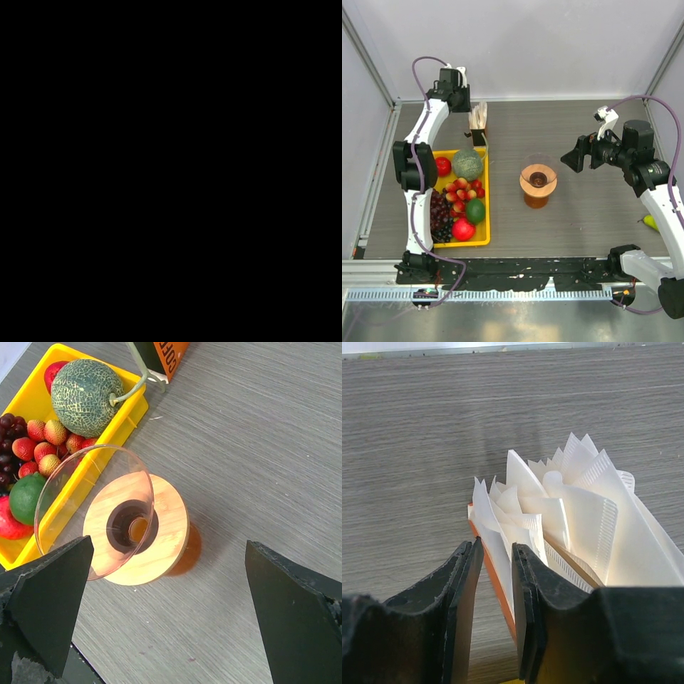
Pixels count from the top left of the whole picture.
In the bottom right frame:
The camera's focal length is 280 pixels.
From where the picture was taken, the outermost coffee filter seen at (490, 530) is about 7 inches away.
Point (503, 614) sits 10 inches from the camera.
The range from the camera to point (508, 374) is 10 inches.
